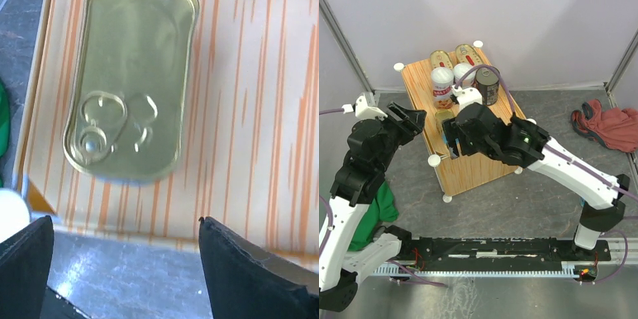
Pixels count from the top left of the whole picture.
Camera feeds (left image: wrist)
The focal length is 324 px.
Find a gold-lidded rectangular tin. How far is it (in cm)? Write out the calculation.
Pixel: (129, 83)
Edges: (76, 77), (185, 92)
Span in pixels = √((185 − 76)² + (92 − 77)²) = 110 px
Actual span ≈ 5.2 cm
Depth = focal length × actual span ÷ span in pixels = 324 × 5.2 ÷ 110 = 15.3 cm
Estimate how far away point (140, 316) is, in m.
0.483
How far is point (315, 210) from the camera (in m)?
0.188
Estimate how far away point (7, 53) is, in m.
0.564
